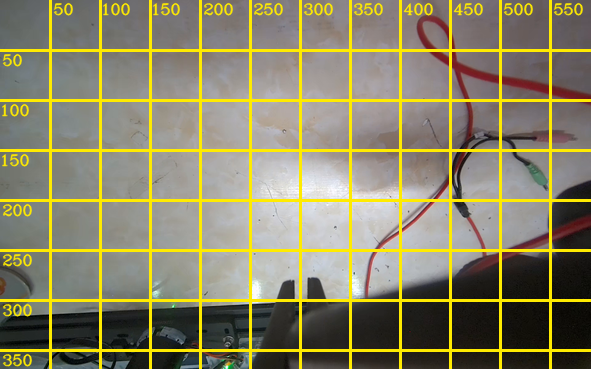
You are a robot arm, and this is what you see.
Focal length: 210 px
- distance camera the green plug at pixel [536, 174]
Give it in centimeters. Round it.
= 23
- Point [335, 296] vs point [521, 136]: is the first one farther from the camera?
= yes
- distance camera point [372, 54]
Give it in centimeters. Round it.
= 19
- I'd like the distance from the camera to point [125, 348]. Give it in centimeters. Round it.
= 29
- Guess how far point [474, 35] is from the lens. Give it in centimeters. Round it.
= 18
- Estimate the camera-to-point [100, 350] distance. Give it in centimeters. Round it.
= 29
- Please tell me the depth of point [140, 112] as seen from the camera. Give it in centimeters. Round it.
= 20
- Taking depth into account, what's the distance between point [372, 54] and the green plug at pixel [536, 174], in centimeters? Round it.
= 23
